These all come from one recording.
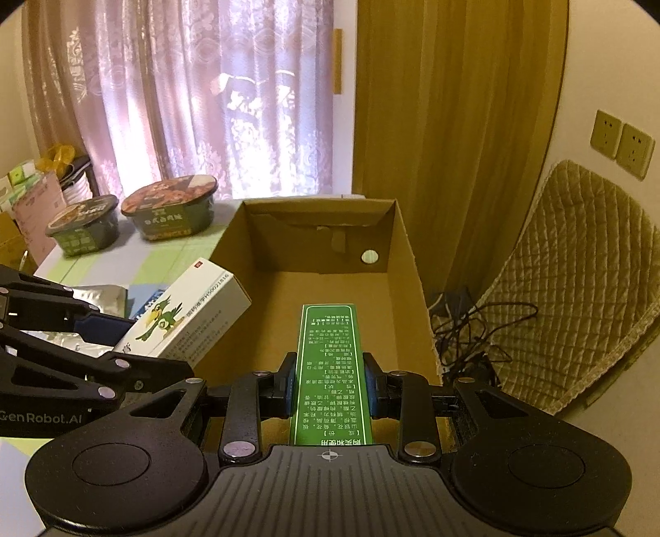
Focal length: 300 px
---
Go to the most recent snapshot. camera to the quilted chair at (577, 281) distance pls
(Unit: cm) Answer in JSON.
{"answer_cm": 46.5}

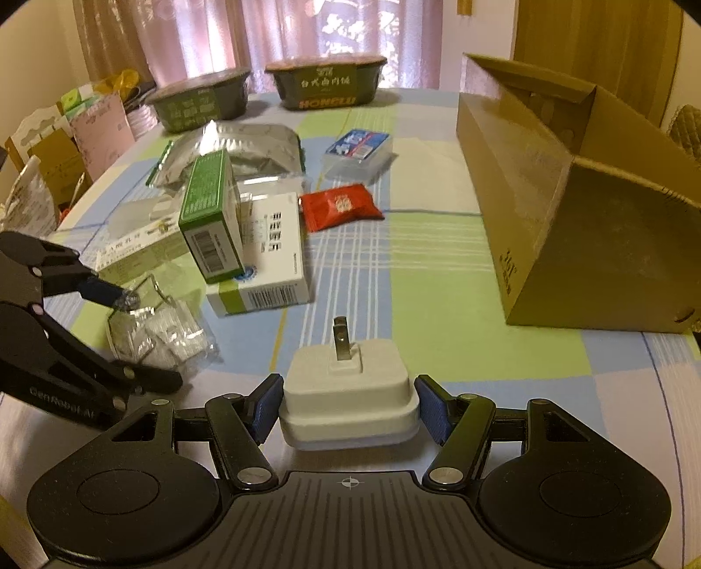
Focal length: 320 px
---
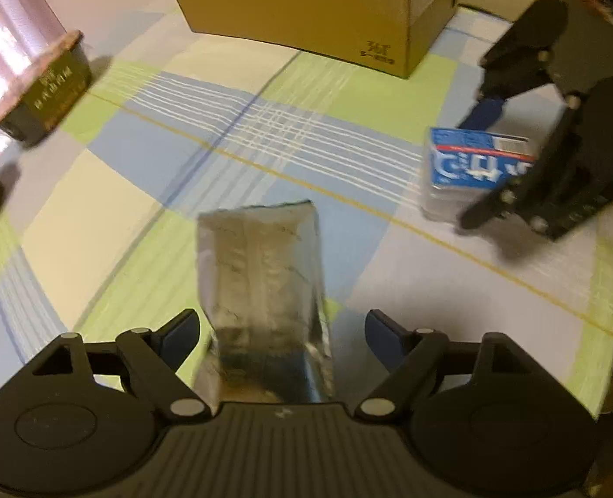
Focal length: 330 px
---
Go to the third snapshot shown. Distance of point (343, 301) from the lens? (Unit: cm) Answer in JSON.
{"answer_cm": 20.2}

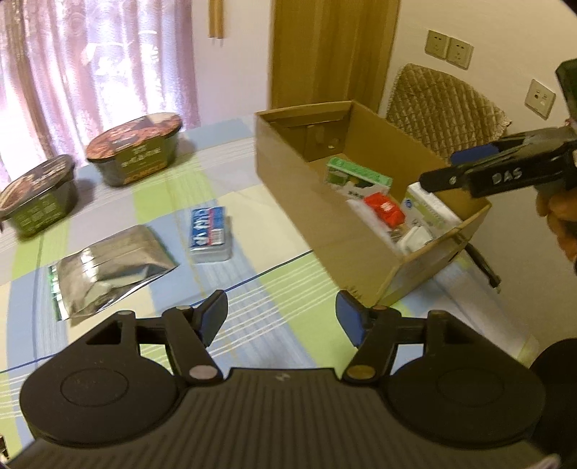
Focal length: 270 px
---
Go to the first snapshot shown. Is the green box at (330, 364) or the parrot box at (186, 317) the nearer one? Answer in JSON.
{"answer": "green box"}

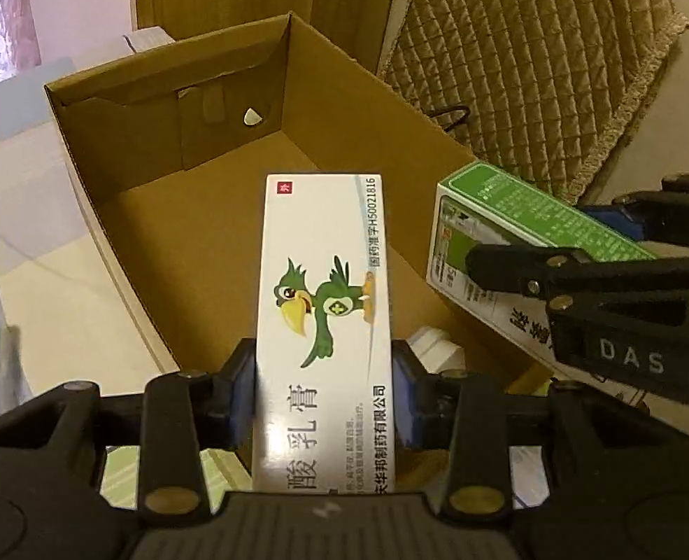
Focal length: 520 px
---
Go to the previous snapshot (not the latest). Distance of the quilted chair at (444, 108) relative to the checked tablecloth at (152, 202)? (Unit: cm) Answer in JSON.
{"answer_cm": 82.6}

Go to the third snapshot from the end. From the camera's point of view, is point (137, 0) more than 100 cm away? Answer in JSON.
{"answer": false}

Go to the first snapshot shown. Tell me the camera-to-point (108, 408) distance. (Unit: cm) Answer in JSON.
{"answer_cm": 8.1}

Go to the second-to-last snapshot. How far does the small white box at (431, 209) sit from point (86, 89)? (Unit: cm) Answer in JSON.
{"answer_cm": 149.0}

